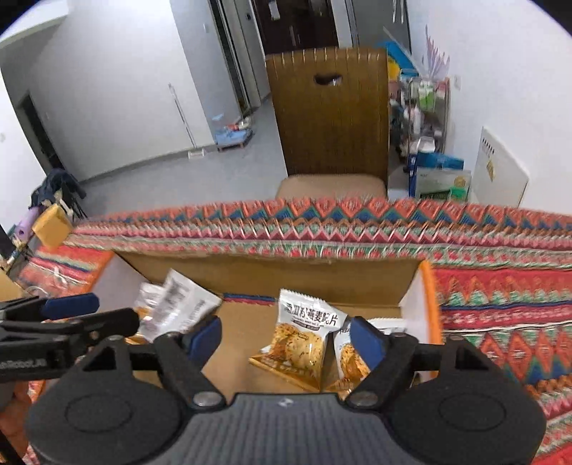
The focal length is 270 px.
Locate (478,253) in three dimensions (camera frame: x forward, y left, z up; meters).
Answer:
(0.248, -0.220, 0.005)

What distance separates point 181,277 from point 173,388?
21.9cm

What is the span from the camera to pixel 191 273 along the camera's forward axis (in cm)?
25.7

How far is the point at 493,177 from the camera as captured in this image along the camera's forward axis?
2.613ft

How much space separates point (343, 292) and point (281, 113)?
76.0 centimetres

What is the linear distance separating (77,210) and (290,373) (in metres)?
2.78

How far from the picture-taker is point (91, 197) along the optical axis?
2602 millimetres

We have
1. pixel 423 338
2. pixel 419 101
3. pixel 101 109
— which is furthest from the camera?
pixel 101 109

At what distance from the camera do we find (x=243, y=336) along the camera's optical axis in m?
0.24

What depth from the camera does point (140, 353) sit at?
0.251 feet

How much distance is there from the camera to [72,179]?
164.9cm

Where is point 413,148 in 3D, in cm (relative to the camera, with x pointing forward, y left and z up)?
(141.7, -78.1, 68.0)

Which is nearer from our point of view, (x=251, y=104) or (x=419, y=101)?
(x=419, y=101)

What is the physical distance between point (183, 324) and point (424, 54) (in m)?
2.27

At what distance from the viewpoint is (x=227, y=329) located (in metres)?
0.25

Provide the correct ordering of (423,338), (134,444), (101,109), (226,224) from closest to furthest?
(134,444)
(423,338)
(226,224)
(101,109)

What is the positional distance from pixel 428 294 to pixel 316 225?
18.9 centimetres

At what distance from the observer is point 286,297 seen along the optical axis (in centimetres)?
23.4

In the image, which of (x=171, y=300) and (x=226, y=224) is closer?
(x=171, y=300)

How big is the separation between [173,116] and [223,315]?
2660mm

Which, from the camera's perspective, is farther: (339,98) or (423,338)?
(339,98)

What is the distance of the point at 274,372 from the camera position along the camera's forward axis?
0.669ft

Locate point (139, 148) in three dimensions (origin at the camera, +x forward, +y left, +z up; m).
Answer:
(2.544, 1.714, 1.269)
